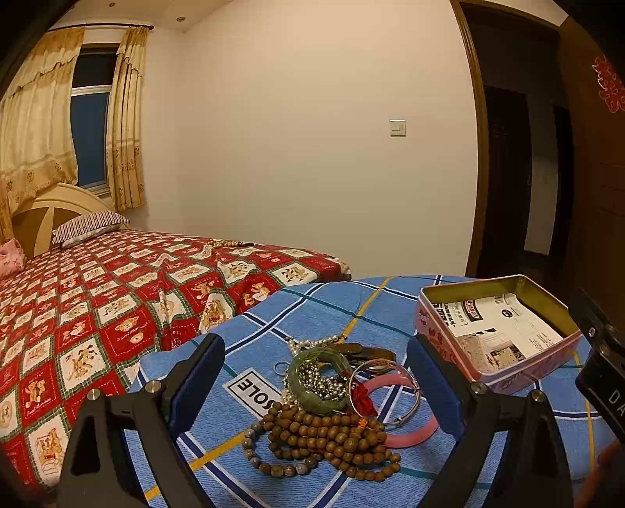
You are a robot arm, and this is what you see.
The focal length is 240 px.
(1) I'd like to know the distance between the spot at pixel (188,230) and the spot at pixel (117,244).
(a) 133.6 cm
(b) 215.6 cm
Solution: a
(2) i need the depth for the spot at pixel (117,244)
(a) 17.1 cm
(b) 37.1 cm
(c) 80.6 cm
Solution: c
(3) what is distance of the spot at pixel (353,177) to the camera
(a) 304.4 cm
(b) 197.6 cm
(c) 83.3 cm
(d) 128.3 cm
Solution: d
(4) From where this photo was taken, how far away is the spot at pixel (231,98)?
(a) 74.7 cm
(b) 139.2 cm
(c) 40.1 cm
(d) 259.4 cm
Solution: b
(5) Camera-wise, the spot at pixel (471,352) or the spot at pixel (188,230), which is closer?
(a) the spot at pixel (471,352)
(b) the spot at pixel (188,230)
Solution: a
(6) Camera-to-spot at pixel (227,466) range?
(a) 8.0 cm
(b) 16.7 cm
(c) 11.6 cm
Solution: c
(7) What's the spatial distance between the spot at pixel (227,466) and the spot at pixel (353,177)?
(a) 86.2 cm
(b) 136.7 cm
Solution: b
